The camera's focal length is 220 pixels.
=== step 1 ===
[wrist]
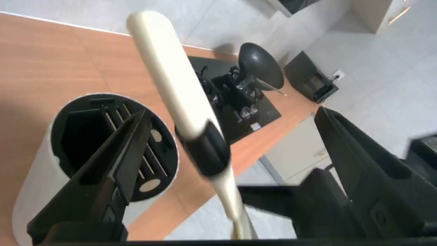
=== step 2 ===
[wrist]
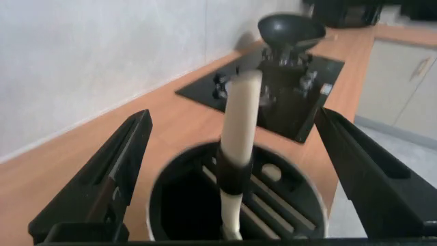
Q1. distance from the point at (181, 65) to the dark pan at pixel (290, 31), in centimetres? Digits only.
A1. 45.1

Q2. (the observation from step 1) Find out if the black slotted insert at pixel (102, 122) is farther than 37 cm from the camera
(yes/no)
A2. No

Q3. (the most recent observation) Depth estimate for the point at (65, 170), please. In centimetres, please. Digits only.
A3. 41.2

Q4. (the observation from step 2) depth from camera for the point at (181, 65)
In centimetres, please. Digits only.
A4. 81.0

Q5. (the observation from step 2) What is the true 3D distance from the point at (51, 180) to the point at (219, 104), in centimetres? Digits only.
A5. 42.8

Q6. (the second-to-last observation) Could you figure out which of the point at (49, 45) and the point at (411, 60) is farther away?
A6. point at (411, 60)

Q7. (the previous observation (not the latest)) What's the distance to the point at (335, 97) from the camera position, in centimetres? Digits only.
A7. 165.7

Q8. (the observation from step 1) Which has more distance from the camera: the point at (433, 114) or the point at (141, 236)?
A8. point at (433, 114)

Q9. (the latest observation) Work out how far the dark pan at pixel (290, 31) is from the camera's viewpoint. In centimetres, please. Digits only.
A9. 87.6

